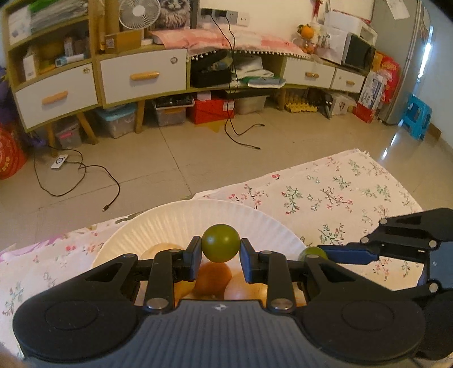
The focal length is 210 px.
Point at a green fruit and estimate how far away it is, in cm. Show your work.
Pixel: (220, 242)
Edges: (220, 224), (220, 262)
Size in the image = 262 − 224 = 38 px
Real size ≈ 2.8 cm
Depth = focal length × real size ÷ size in the image = 210 × 2.8 ÷ 38 = 15.5 cm
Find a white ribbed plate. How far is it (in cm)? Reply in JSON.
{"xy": [173, 222], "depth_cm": 20.4}
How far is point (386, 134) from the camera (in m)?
1.393
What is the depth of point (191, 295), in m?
0.164
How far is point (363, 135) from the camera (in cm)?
124.1
